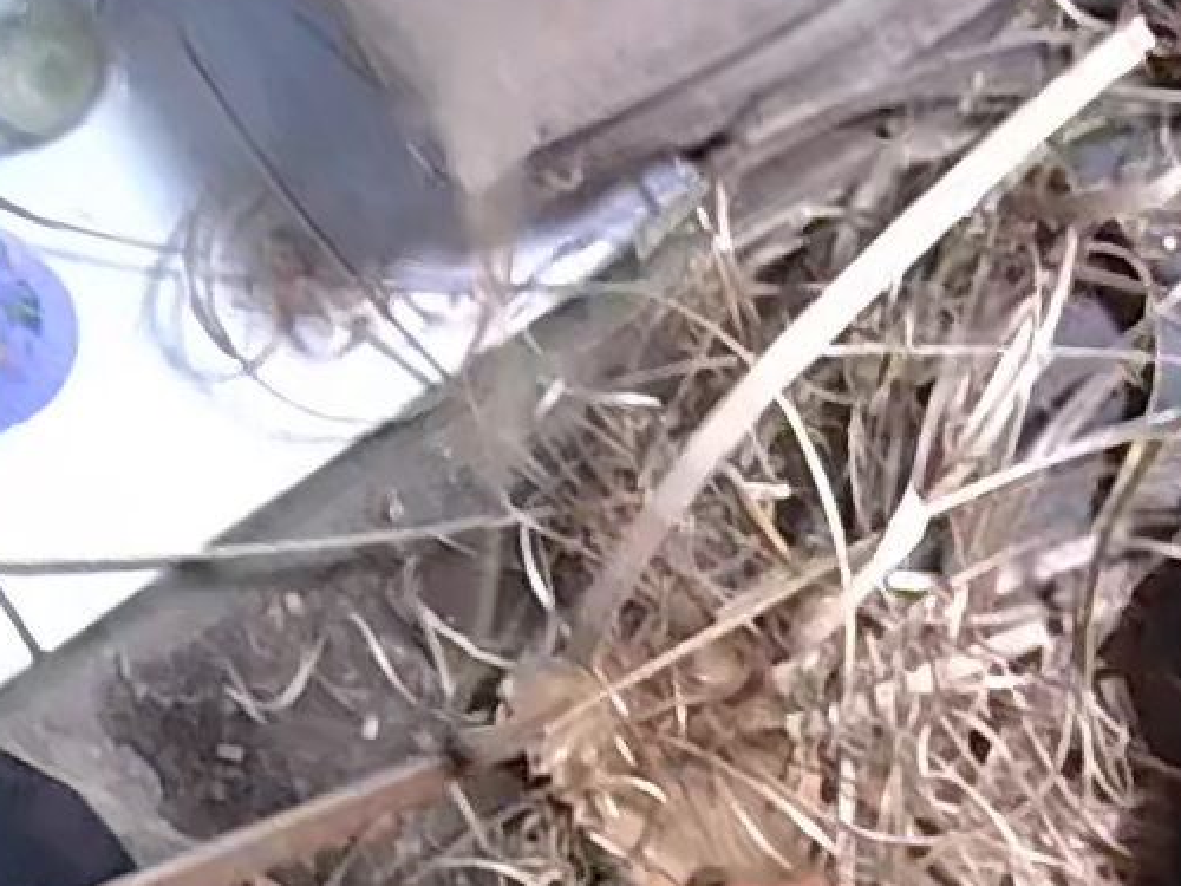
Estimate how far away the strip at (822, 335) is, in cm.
62.1
